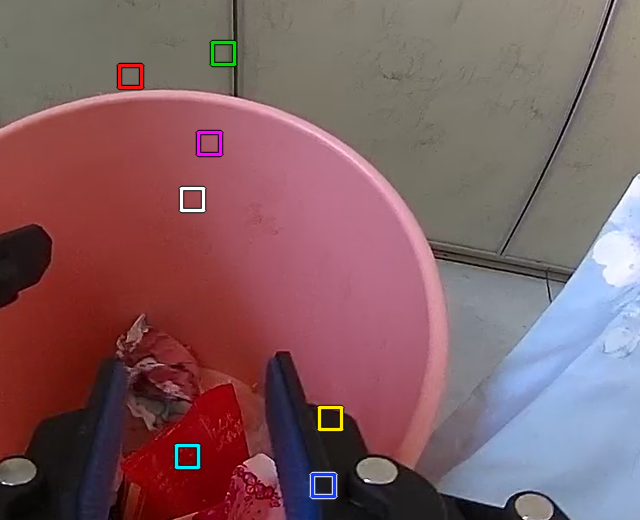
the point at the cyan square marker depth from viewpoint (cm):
26.5
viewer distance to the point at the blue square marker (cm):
8.2
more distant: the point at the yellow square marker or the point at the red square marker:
point at the red square marker
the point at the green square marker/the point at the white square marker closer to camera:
point at the white square marker
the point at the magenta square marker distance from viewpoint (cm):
25.2
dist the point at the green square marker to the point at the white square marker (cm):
35.5
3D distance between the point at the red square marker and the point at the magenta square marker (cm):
42.5
